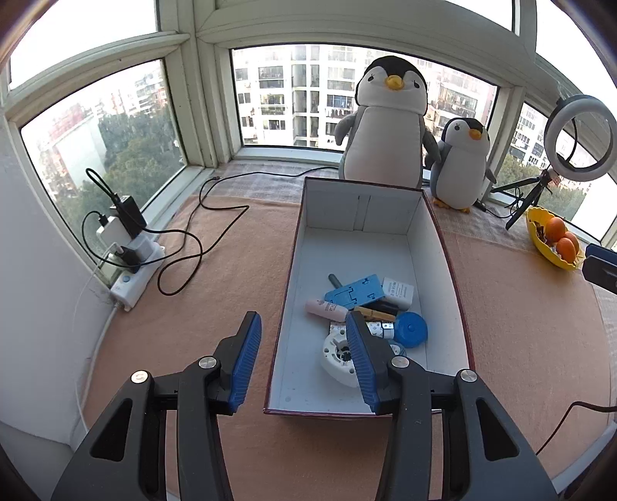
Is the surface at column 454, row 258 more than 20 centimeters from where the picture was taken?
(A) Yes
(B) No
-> A
